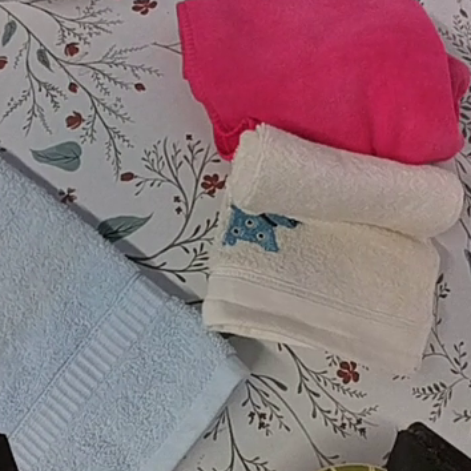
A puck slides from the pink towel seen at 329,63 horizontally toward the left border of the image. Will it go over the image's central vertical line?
yes

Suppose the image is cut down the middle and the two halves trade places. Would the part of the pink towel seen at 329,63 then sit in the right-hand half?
no

